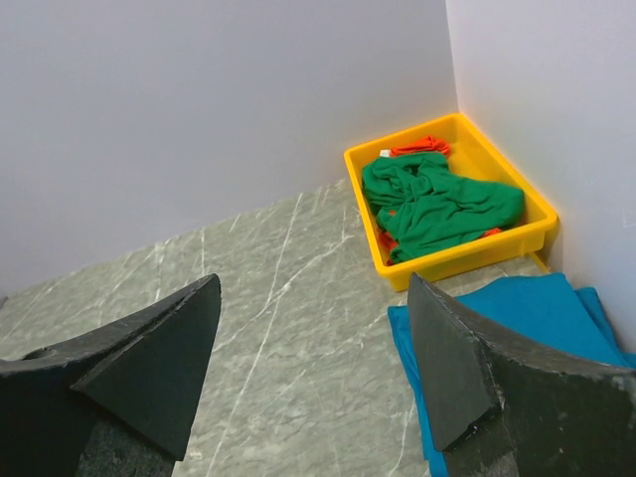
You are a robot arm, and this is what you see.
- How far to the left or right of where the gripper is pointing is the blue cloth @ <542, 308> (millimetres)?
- 261 mm right
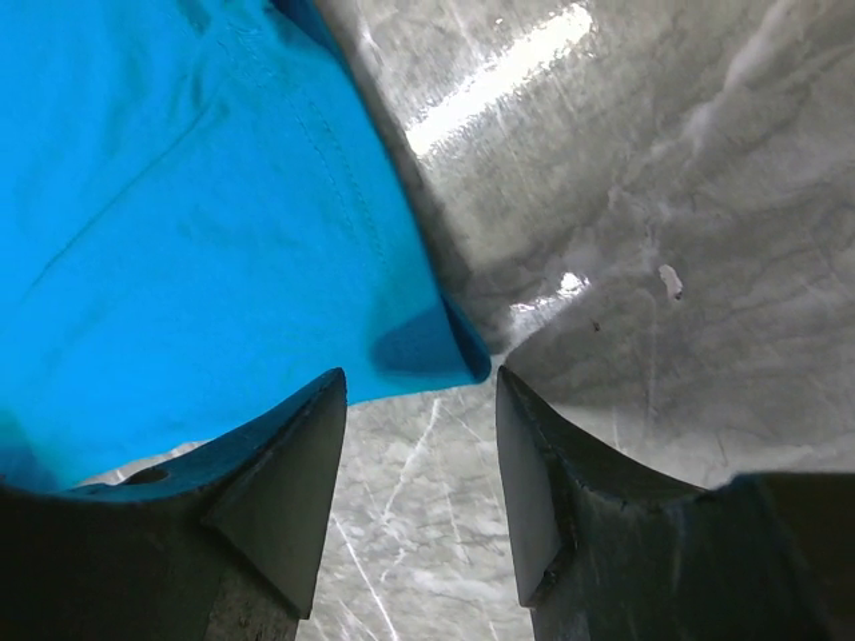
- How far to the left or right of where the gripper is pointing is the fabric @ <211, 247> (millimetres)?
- 73 mm left
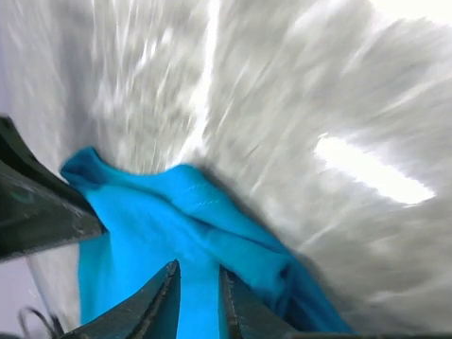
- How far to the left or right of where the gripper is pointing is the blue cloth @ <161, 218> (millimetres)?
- 19 mm left
